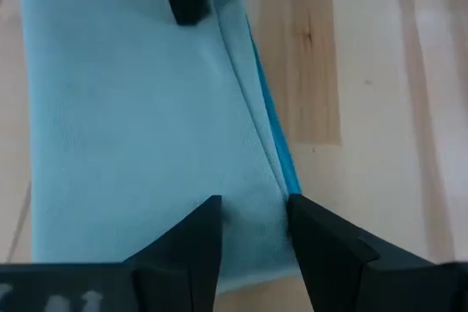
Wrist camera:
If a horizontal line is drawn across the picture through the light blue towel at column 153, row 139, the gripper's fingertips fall below it.
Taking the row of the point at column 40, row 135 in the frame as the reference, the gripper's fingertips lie below it.
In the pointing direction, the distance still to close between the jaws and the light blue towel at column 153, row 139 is 2 cm.
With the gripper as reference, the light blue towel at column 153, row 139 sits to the left.
